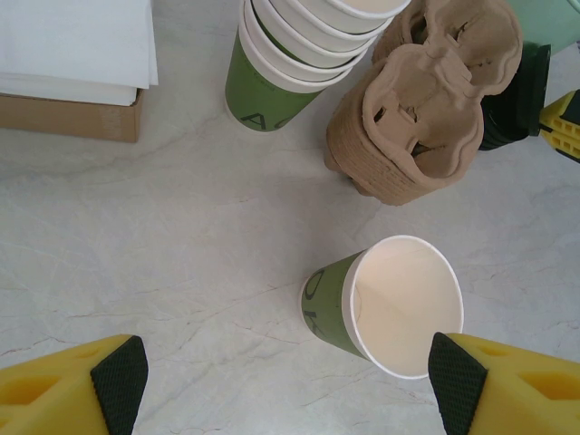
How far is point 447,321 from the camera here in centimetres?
24.1

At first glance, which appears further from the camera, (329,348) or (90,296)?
(329,348)

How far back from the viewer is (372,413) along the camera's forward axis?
313 mm

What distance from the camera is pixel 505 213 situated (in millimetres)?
434

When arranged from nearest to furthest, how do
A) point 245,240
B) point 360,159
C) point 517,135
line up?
point 360,159
point 245,240
point 517,135

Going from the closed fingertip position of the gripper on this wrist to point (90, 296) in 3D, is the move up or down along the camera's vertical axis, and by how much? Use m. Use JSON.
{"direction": "down", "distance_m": 0.021}

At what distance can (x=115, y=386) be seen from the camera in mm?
78

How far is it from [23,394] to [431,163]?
0.30m

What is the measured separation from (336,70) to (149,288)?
204 millimetres

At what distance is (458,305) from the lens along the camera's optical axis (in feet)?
0.78

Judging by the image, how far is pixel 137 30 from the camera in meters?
0.24

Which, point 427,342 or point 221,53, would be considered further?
point 221,53

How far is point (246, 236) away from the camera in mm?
306

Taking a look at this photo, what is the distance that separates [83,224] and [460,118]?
316 mm

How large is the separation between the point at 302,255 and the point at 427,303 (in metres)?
0.11

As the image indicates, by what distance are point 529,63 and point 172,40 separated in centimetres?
37.1

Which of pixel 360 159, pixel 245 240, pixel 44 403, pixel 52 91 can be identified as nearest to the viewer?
pixel 44 403

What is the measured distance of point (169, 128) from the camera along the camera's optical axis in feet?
0.99

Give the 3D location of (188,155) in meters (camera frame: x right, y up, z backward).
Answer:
(-0.083, 0.054, -0.303)

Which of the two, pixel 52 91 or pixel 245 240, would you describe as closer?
pixel 52 91

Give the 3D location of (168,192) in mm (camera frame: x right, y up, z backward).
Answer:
(-95, 21, -290)

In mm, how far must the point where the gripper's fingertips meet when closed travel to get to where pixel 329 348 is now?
236

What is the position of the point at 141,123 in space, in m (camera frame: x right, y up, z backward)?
(-0.119, 0.079, -0.295)

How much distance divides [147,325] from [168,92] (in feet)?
0.64

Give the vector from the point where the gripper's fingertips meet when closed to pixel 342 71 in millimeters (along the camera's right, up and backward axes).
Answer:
(35, 128, -131)

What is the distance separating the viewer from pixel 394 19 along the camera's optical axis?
330 millimetres

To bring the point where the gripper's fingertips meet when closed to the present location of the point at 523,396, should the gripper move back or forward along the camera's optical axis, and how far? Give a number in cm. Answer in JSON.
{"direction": "back", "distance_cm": 3.3}
